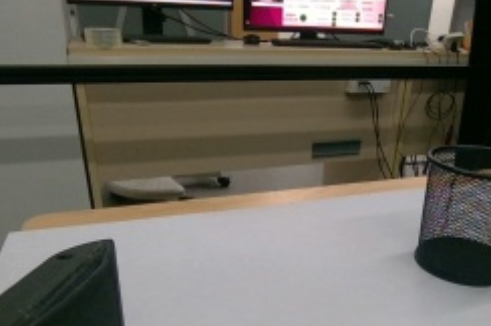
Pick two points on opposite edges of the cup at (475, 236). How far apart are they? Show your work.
True size ≈ 12.7 cm
Opposite edges: (469, 285), (487, 147)
Apparent size = √((487 - 469)² + (285 - 147)²) = 139 px
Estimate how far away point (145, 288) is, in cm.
34.7
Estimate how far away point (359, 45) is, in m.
1.728
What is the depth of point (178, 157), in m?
1.517
